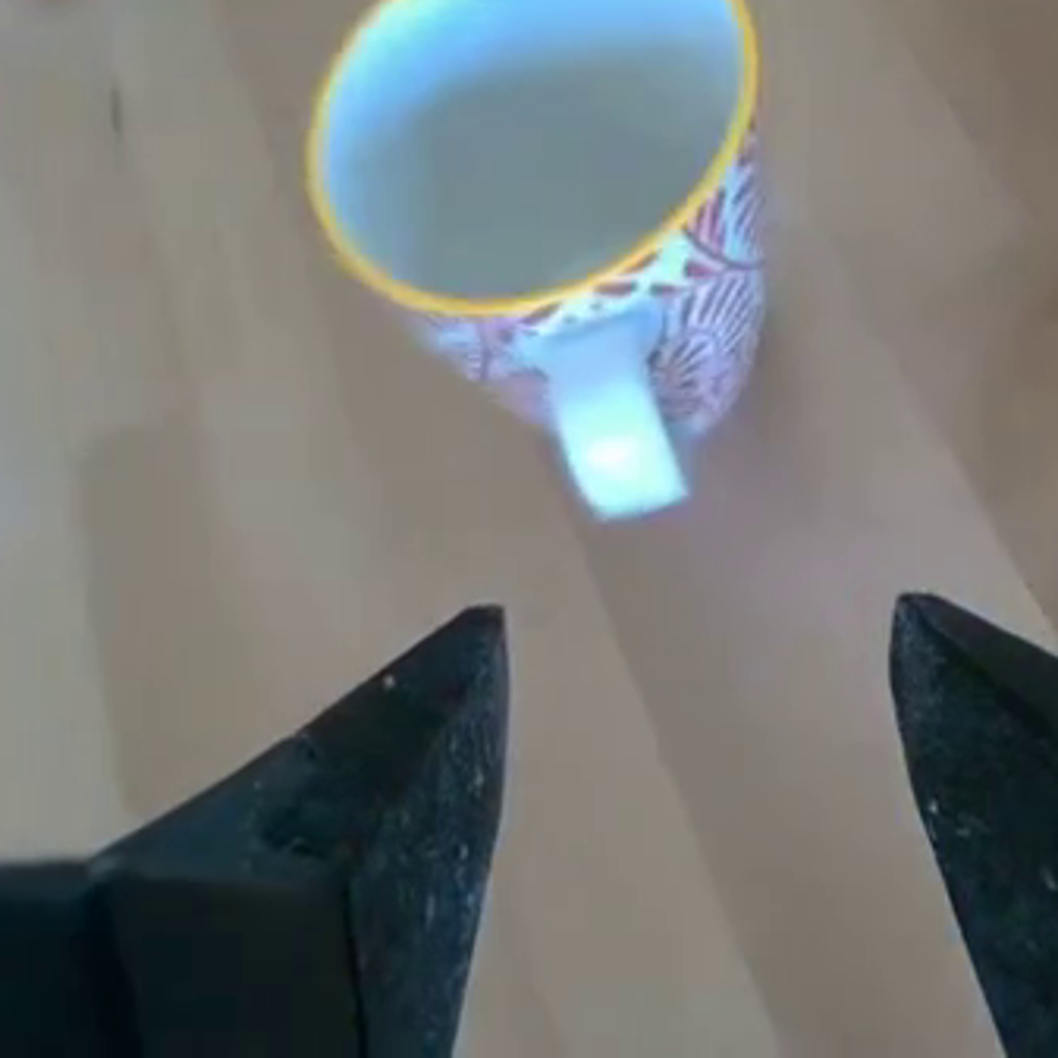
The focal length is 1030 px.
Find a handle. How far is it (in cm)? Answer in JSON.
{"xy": [610, 431], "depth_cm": 17.0}
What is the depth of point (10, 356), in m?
0.337
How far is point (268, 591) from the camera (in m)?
0.284
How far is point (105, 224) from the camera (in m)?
0.346
